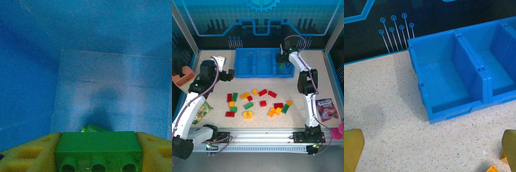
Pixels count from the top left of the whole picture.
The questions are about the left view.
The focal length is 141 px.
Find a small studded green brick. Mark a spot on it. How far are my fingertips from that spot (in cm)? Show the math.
Where the fingertips would meet: pixel (98, 139), depth: about 9.3 cm
Small studded green brick: pixel (97, 143), depth: about 7.8 cm
Forward = object depth - fingertip depth = 7.8 - 9.3 = -1.5 cm
Right of the fingertips: about -0.1 cm
Down from the fingertips: about -0.3 cm
Straight-line distance = sqrt(forward^2 + right^2 + down^2) = sqrt((-1.5)^2 + (-0.1)^2 + (-0.3)^2) = 1.5 cm
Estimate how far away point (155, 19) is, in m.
0.084
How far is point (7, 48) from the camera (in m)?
0.072
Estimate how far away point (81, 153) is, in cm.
7.3
